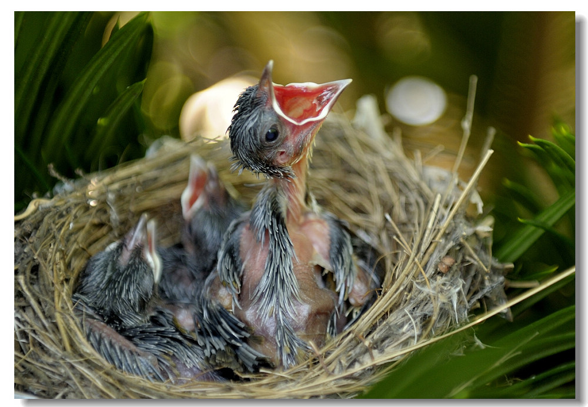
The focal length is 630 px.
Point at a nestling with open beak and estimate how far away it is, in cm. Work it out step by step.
Location: (284, 228)
Edges: (270, 61), (291, 364)
Span in the image = √((291 − 270)² + (364 − 61)²) = 304 px
Actual span ≈ 6.9 cm
Distance = focal length × actual span / span in the image = 630 × 6.9 / 304 = 14.3 cm
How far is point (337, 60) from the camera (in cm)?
20.4
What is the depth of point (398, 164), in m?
0.177
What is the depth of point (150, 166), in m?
0.179
